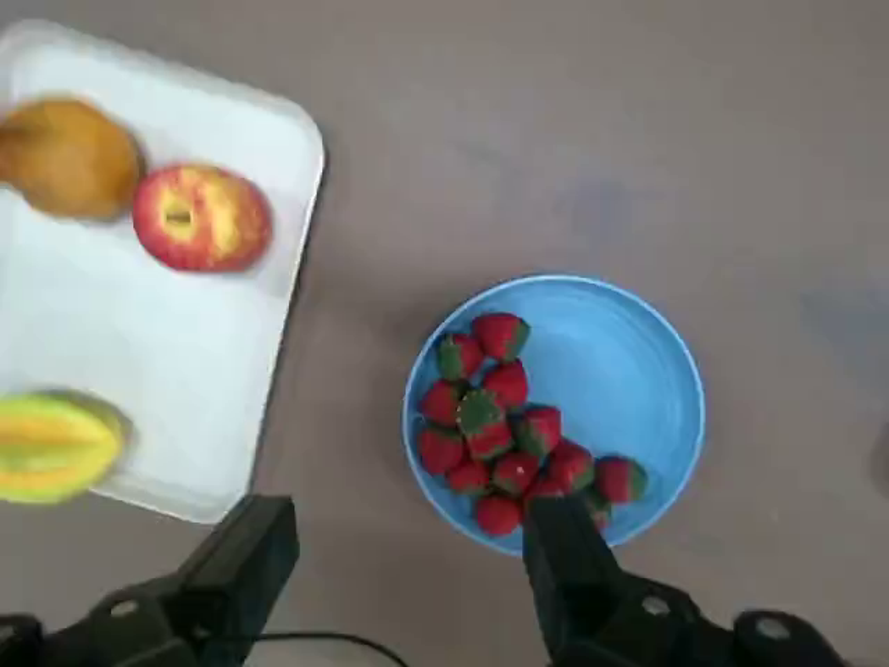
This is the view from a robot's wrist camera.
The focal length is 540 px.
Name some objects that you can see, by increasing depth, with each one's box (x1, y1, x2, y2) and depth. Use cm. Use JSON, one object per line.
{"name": "brown pear", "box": [0, 97, 142, 221], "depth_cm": 30.4}
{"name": "red apple", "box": [133, 164, 272, 271], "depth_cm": 30.6}
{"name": "red strawberry", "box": [457, 389, 506, 440], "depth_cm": 32.9}
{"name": "red strawberry", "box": [436, 334, 483, 381], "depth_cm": 34.1}
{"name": "red strawberry", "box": [472, 313, 529, 361], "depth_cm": 34.2}
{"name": "red strawberry", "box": [482, 360, 529, 410], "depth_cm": 34.8}
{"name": "red strawberry", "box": [515, 407, 561, 457], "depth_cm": 34.8}
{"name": "yellow green star fruit", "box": [0, 395, 128, 504], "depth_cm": 34.8}
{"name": "red strawberry", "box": [419, 379, 467, 427], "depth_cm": 35.0}
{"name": "red strawberry", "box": [467, 421, 513, 460], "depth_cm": 35.4}
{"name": "red strawberry", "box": [549, 438, 595, 493], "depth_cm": 35.4}
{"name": "red strawberry", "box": [418, 425, 464, 475], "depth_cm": 35.7}
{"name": "red strawberry", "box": [522, 475, 565, 511], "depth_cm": 35.8}
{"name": "red strawberry", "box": [493, 452, 539, 496], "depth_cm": 35.8}
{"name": "red strawberry", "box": [596, 456, 647, 504], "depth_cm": 36.0}
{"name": "red strawberry", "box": [447, 460, 490, 496], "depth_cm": 36.1}
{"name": "red strawberry", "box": [475, 495, 521, 536], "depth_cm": 36.4}
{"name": "red strawberry", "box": [583, 488, 613, 532], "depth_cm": 36.5}
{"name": "blue plate", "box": [401, 275, 706, 556], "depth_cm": 36.9}
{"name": "white tray", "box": [0, 21, 324, 522], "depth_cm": 38.5}

